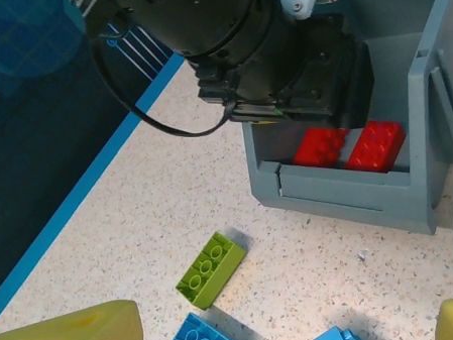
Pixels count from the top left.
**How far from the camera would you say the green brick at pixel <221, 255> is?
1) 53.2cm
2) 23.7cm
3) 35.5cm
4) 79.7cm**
3)

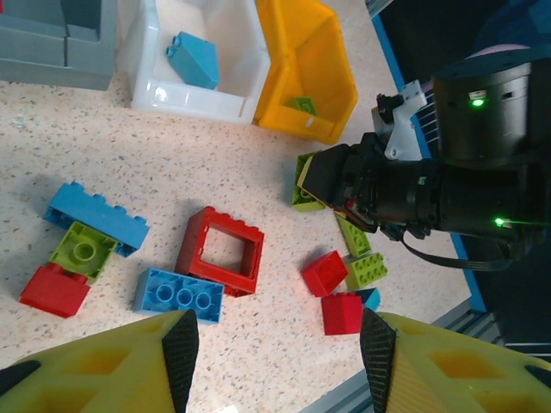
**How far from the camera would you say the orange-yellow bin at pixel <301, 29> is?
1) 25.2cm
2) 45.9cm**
2)

